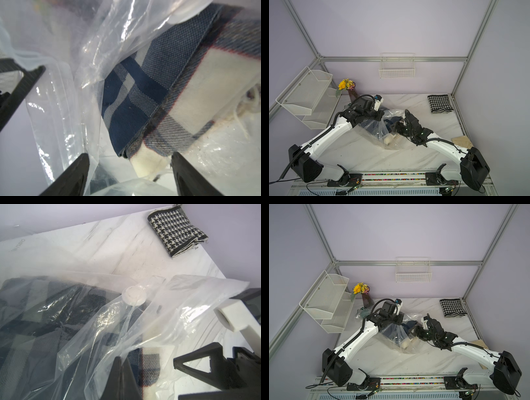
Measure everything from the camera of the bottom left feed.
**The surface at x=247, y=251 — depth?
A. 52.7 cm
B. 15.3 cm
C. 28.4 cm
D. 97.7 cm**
A

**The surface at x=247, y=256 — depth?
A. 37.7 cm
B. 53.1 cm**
B

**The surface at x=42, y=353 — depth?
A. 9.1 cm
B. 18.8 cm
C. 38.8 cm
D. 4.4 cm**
B

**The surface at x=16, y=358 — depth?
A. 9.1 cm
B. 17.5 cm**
B

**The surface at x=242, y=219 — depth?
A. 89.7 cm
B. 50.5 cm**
B

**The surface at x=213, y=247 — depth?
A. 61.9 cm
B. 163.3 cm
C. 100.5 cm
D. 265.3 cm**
A

